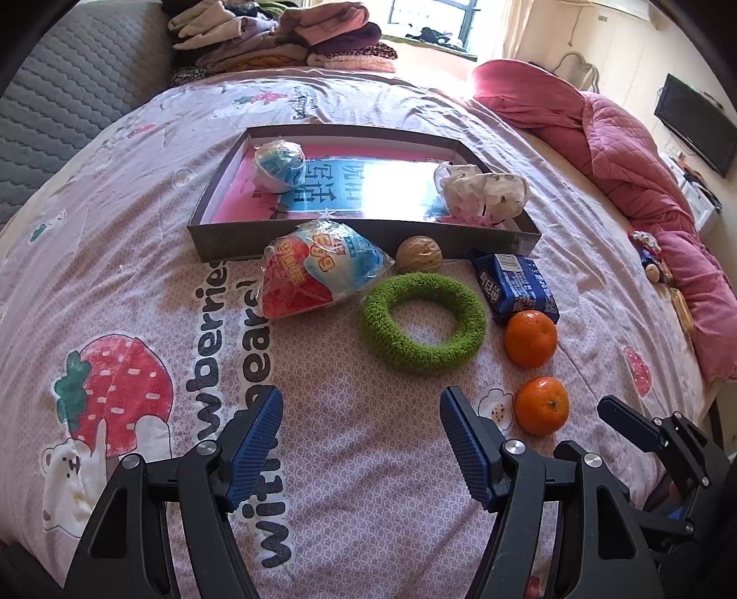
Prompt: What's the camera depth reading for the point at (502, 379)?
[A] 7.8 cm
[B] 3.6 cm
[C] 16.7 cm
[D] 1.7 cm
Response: [C] 16.7 cm

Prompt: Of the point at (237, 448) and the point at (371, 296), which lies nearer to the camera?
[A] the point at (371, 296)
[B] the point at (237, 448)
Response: [B] the point at (237, 448)

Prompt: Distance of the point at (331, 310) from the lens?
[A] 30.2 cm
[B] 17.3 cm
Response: [B] 17.3 cm

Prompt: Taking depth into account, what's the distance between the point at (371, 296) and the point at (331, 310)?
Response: 2.9 cm.

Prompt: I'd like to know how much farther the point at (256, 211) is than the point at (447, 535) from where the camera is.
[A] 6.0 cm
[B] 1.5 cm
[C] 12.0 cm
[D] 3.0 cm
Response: [C] 12.0 cm

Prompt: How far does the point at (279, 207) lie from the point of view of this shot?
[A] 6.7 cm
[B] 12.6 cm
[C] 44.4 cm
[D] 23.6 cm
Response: [D] 23.6 cm

